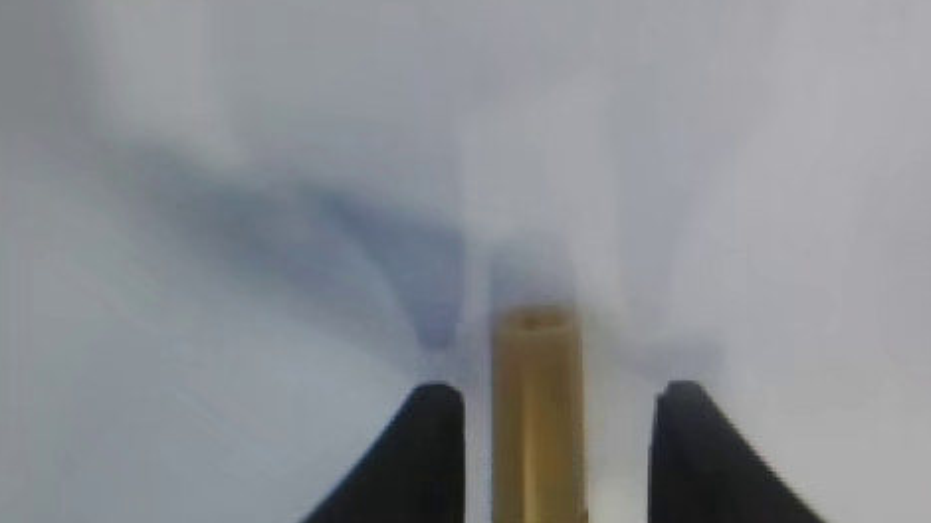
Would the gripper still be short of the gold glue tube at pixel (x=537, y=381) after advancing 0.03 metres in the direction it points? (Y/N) N
